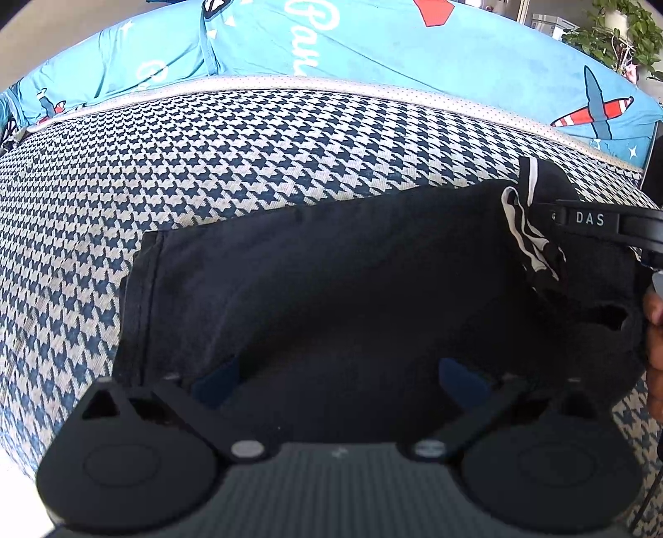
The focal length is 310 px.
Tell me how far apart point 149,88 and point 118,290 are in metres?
0.449

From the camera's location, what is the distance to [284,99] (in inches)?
13.52

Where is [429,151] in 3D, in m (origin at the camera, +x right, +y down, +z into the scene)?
(0.093, -0.138, 0.285)

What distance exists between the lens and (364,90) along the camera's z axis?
0.363 meters

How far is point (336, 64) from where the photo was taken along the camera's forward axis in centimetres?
36.9

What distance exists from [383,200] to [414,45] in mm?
312

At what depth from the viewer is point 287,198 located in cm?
24.0

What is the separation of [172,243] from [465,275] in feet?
0.646

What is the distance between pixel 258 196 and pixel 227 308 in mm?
113

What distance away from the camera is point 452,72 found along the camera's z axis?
348 millimetres

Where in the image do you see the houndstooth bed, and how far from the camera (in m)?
(249, 157), 0.272 m

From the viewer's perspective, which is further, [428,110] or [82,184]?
[428,110]

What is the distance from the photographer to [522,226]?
0.630ft

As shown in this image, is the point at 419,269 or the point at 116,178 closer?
the point at 419,269

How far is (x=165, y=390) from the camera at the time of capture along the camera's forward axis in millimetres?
78

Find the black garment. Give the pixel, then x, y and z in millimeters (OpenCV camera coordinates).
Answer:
(331, 289), at (-4, 2, 180)

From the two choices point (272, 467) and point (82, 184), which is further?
point (82, 184)

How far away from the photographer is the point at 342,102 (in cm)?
34.2

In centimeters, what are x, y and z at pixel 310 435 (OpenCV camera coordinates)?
(-1.3, 7.0, 13.1)
